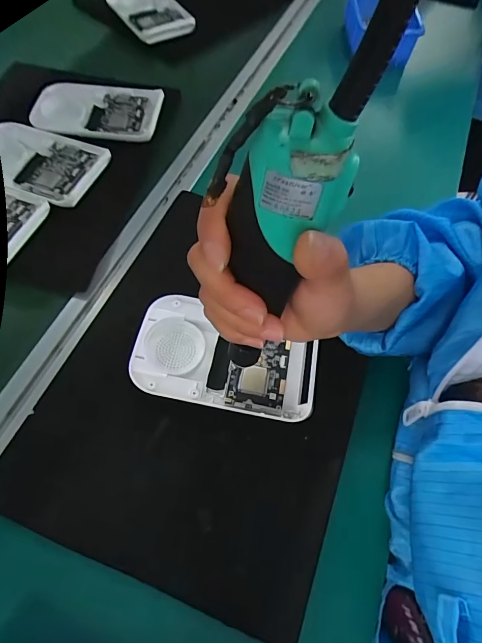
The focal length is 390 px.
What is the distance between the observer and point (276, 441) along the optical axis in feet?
1.052

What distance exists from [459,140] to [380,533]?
0.802m

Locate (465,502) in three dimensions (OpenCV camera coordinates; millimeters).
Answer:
(109, 87, 190)

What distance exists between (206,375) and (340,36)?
0.620m

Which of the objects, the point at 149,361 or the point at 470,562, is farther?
the point at 149,361

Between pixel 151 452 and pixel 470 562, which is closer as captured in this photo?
pixel 470 562

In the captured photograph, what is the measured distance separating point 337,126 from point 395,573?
0.971 ft

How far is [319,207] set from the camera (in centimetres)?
15.6

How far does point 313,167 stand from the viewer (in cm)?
14.1

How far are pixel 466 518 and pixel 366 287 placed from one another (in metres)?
0.146

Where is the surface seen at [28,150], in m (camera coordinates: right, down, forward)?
(-0.245, -0.197, 0.454)

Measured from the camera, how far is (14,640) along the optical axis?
25.5 centimetres

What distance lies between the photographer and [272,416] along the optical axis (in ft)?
1.044

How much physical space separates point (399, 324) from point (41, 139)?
0.444 metres

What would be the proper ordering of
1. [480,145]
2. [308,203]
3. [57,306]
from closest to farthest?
[308,203] → [57,306] → [480,145]

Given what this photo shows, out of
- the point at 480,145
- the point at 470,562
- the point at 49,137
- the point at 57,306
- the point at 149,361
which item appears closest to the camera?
the point at 470,562

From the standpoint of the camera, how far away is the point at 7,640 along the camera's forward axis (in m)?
0.255

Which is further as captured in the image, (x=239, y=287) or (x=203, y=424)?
(x=203, y=424)

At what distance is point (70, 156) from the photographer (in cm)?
45.1

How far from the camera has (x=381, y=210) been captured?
896 millimetres

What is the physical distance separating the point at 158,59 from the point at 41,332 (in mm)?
463

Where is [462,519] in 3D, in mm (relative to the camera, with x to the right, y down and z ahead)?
(105, 94, 187)

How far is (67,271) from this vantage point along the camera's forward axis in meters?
0.474
